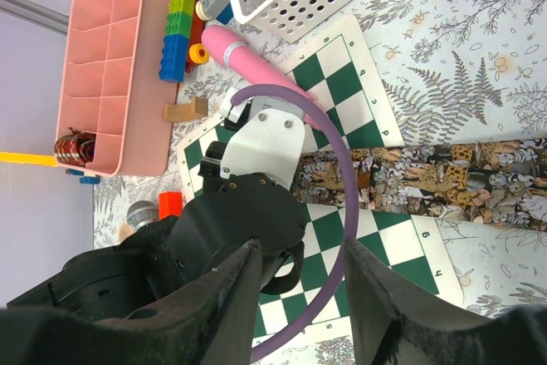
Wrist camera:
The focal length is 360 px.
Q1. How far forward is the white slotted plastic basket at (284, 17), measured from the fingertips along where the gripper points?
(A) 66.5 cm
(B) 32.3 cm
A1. B

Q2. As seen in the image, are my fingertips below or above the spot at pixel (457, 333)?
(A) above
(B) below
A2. A

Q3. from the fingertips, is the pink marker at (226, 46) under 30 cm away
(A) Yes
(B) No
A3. B

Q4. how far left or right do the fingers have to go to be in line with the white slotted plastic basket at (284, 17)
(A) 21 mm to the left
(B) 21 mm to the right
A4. A

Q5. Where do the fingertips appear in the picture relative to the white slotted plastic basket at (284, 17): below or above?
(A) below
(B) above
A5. A

